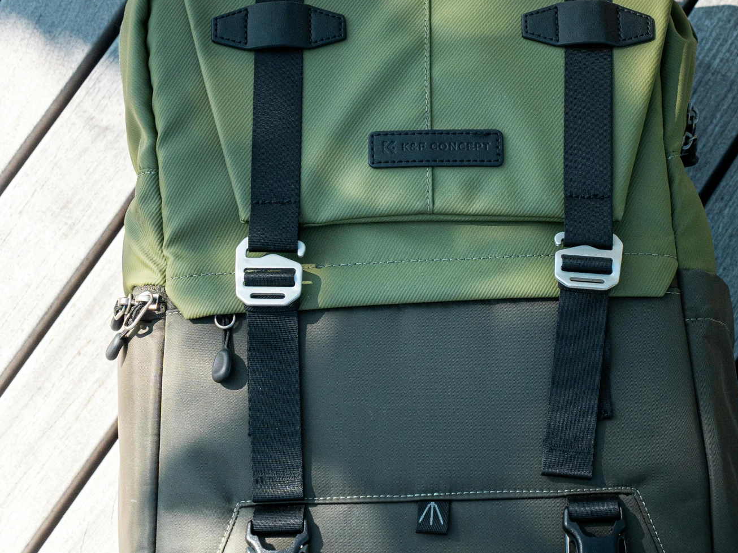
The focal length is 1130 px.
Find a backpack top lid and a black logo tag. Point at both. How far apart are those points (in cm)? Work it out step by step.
Backpack top lid: pixel (396, 82), depth ~ 55.8 cm
Black logo tag: pixel (434, 148), depth ~ 55.2 cm
Offset across the image ~ 3.9 cm
Depth offset = 55.8 - 55.2 = 0.6 cm
Total distance = sqrt(offset across the image**2 + depth offset**2) = sqrt(3.9**2 + 0.6**2) = 3.9 cm
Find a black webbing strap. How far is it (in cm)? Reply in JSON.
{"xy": [280, 345], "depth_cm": 54.6}
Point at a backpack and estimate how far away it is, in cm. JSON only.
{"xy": [421, 348], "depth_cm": 55.3}
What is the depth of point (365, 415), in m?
0.548
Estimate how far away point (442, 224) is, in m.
0.558
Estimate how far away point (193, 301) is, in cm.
55.2
